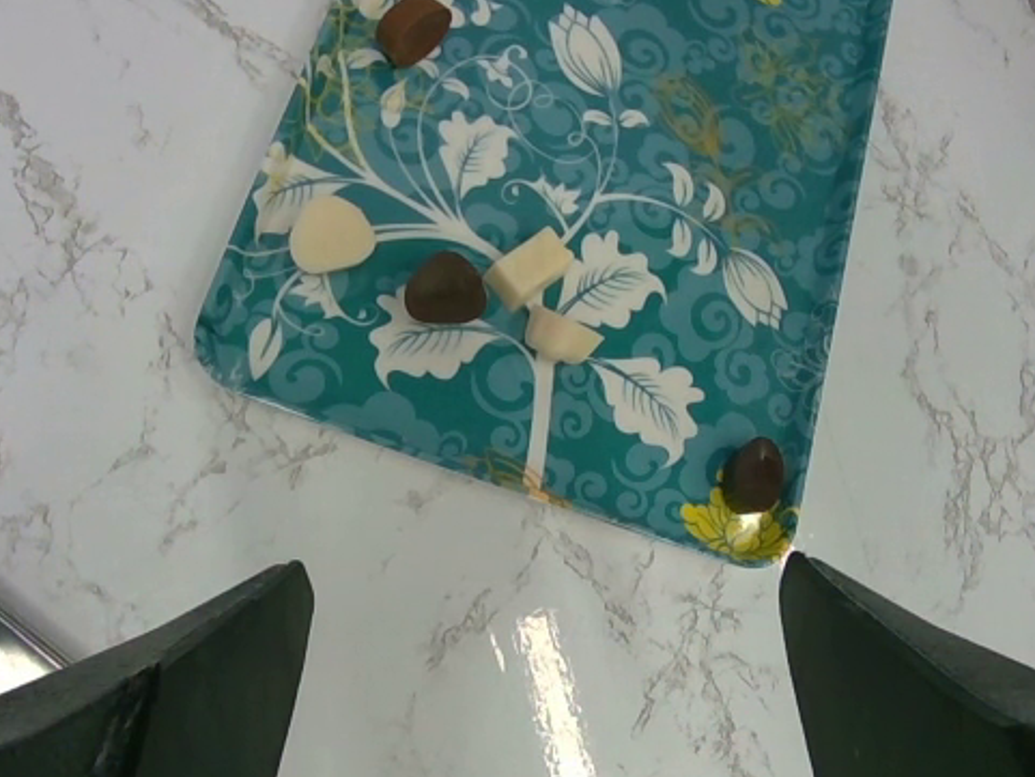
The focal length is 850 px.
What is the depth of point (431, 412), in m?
0.351
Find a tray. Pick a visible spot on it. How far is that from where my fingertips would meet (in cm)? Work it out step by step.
Where the fingertips would meet: pixel (540, 582), depth: about 14.9 cm
Tray: pixel (663, 108), depth: about 41.5 cm
Forward = object depth - fingertip depth = 41.5 - 14.9 = 26.6 cm
Right of the fingertips: about 5.8 cm
Down from the fingertips: about -20.1 cm
Straight-line distance = sqrt(forward^2 + right^2 + down^2) = sqrt(26.6^2 + 5.8^2 + (-20.1)^2) = 33.8 cm
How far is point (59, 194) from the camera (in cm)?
32.6
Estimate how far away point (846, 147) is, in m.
0.446
